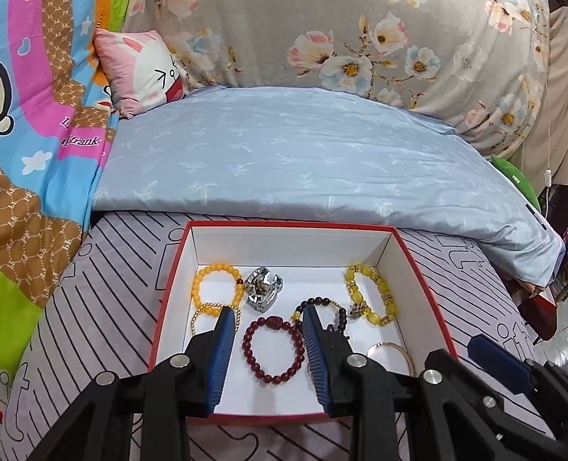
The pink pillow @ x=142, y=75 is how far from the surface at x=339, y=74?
74.7 cm
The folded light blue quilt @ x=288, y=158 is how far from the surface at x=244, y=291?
27.6 cm
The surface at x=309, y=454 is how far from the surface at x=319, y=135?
60.0 cm
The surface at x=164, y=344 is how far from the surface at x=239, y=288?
11.1 cm
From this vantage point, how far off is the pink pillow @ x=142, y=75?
61.6 cm
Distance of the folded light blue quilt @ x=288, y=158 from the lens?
45.3 cm
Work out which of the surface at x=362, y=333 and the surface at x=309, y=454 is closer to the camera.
The surface at x=309, y=454
